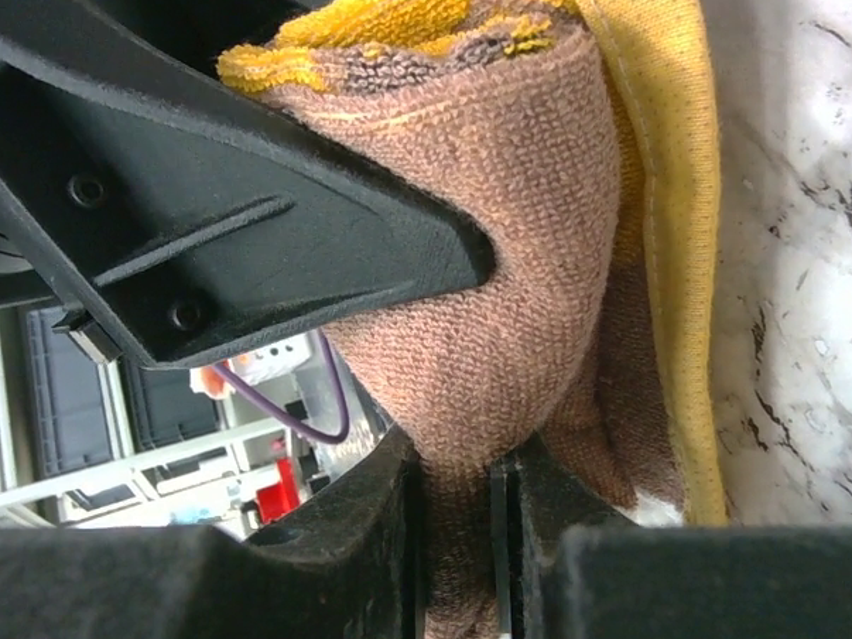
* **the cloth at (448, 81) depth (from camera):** 8.8 cm
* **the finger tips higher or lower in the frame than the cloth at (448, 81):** lower
